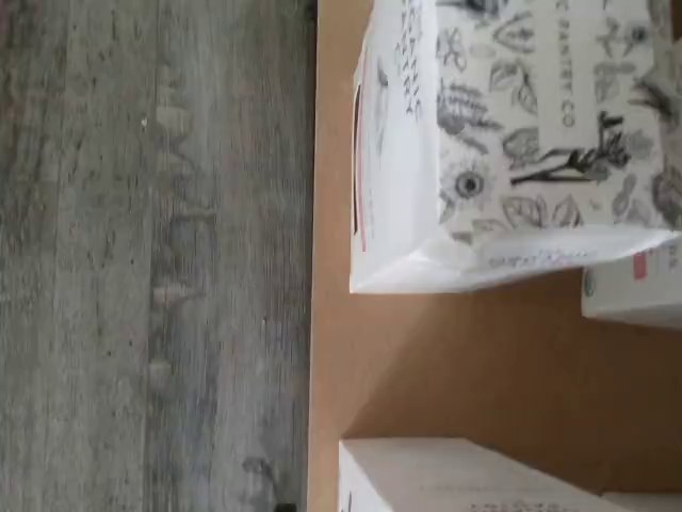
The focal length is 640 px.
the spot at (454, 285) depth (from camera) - 28.3 cm.
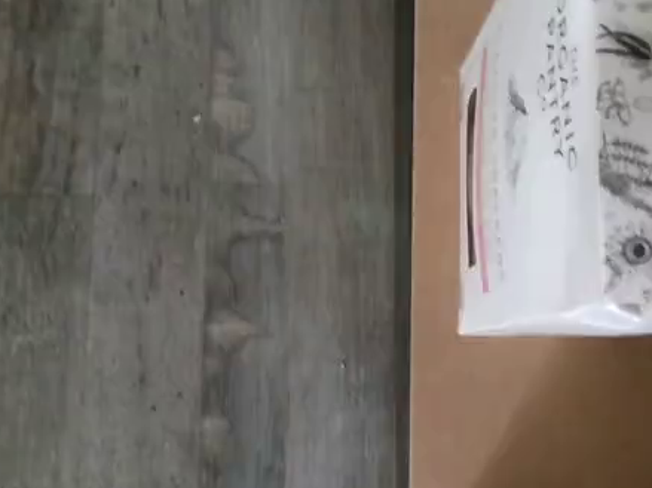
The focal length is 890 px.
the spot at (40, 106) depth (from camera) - 45.2 cm.
